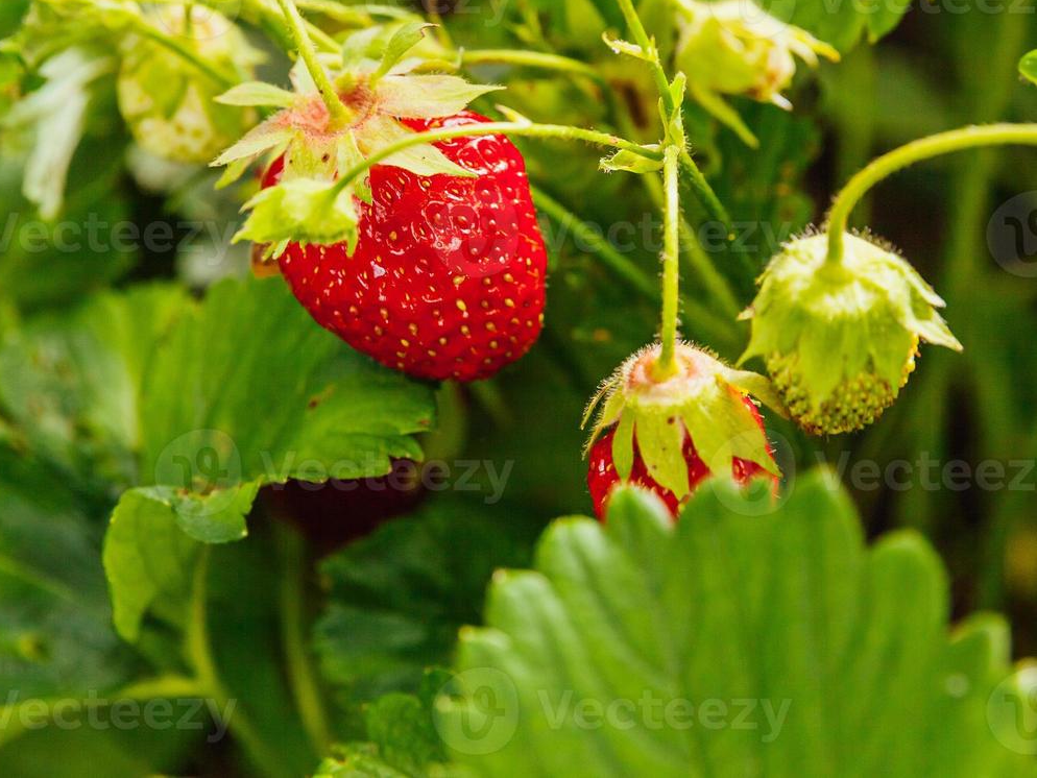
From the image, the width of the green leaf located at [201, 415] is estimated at 2.0in.
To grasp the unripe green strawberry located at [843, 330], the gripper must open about 0.8in.
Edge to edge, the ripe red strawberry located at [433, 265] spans 1.0in.
